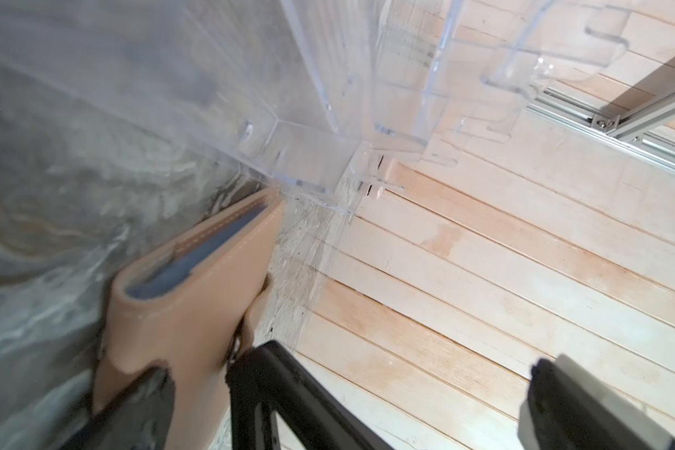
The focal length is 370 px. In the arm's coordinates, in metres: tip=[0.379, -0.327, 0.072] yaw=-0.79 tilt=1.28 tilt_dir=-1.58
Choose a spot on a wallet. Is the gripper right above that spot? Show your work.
Wallet: at (189, 295)
Going straight down, the gripper lands at: (194, 298)
Offset right in the image: about 0.001 m
Offset up in the image: about 0.005 m
Image right, in the arm's axes = (cos(yaw), sin(yaw)) = (cos(-0.79), sin(-0.79)) = (0.704, -0.710)
Image up, in the arm's axes = (-sin(yaw), cos(yaw)) = (0.710, 0.704)
Move = offset right * image right + offset up * image up = 0.001 * (0.704, -0.710) + 0.005 * (0.710, 0.704) = (0.004, 0.003) m
Goal = tip + move = (0.379, -0.327) + (0.004, 0.003) = (0.383, -0.324) m
Distance to move = sqrt(0.004^2 + 0.003^2) = 0.005 m
Lined up (within 0.02 m)? 0.005 < 0.02, so yes
